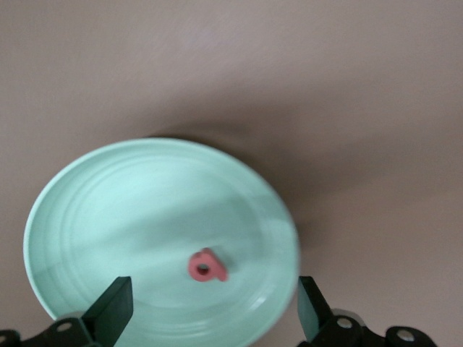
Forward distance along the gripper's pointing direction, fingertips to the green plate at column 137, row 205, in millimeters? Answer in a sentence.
For the fingertips to be even with the green plate, the arm must advance 51 mm.
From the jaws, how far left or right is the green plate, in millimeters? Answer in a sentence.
The arm's lateral step to align the jaws with the green plate is 62 mm left.
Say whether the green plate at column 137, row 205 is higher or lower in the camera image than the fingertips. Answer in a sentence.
The green plate at column 137, row 205 is higher in the camera image.
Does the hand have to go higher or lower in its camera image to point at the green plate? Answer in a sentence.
In image space, the end effector points at the green plate after moving up.
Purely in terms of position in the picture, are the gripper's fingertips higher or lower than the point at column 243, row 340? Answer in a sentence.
The gripper's fingertips are higher in the picture.
